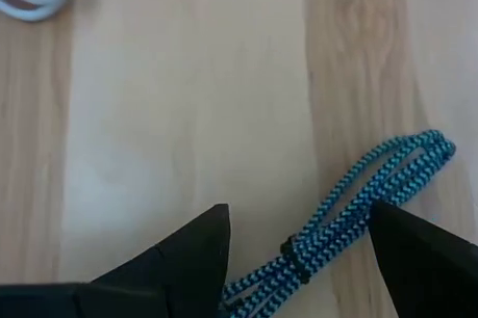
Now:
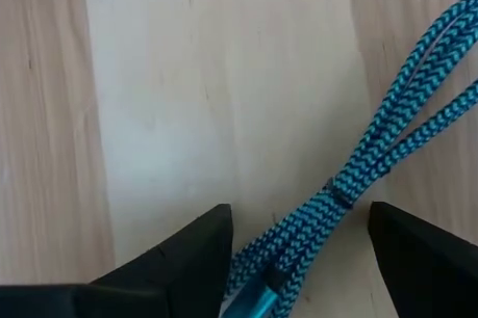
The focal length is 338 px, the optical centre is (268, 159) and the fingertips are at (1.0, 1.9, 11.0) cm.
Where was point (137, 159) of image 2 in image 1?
[95, 208]
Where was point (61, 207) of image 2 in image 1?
[8, 247]
